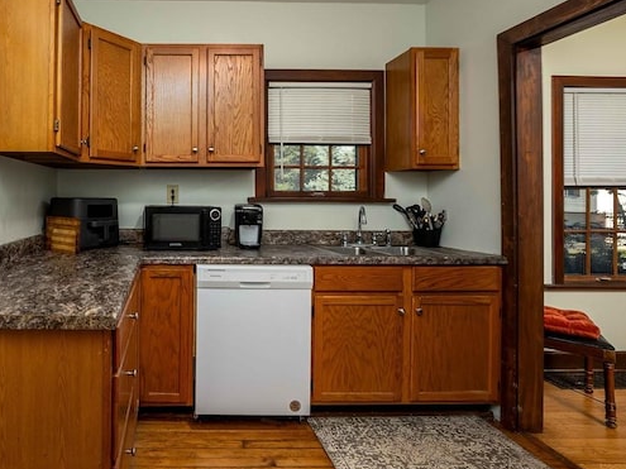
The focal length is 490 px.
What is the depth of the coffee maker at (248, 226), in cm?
298.4
